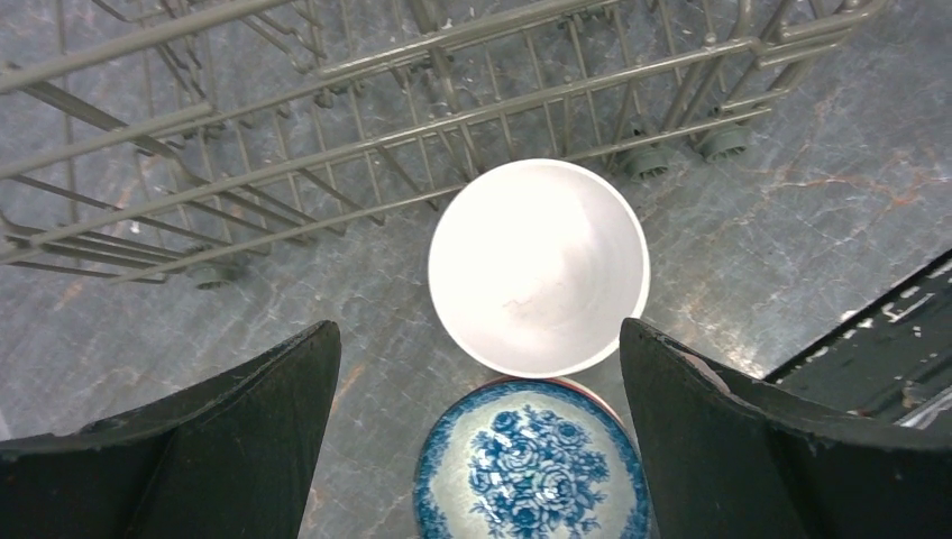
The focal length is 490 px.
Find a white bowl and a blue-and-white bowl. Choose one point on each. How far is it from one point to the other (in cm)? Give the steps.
White bowl: at (539, 265), depth ≈ 28.6 cm
Blue-and-white bowl: at (528, 466), depth ≈ 28.7 cm
Difference across the image ≈ 12.0 cm
Depth difference = 28.7 - 28.6 = 0.1 cm
Straight-line distance = √(difference across the image² + depth difference²) = √(12.0² + 0.1²) = 12.0 cm
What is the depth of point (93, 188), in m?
0.427
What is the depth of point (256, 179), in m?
0.214
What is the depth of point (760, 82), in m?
0.342
